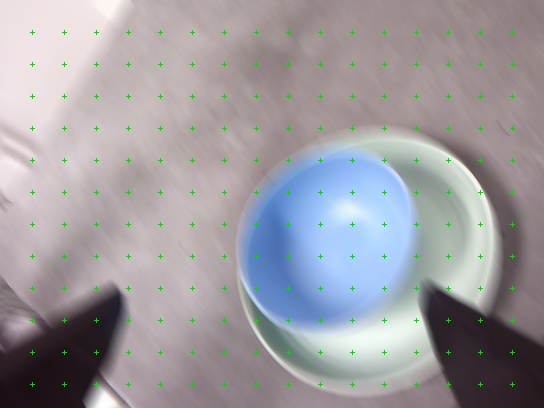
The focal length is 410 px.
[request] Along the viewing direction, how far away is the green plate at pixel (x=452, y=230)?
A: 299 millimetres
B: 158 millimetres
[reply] A
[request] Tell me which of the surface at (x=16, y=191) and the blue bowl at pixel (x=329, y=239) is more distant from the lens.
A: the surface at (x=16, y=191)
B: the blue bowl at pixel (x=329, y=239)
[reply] A
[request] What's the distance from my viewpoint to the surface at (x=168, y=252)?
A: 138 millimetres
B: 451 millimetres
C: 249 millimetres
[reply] B
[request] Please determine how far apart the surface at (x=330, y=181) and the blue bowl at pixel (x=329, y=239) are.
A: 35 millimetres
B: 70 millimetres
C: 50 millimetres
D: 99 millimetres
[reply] C
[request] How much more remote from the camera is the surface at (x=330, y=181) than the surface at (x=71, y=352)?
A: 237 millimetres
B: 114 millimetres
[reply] A
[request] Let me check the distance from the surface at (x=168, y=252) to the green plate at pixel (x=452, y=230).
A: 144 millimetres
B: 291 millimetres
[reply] B
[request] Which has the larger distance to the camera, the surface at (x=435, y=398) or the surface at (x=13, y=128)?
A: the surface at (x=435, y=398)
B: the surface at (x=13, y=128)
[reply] B
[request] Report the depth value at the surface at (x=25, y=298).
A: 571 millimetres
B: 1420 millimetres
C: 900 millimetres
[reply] A
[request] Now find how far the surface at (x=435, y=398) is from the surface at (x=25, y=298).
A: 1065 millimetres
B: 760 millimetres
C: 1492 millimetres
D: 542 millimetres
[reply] D
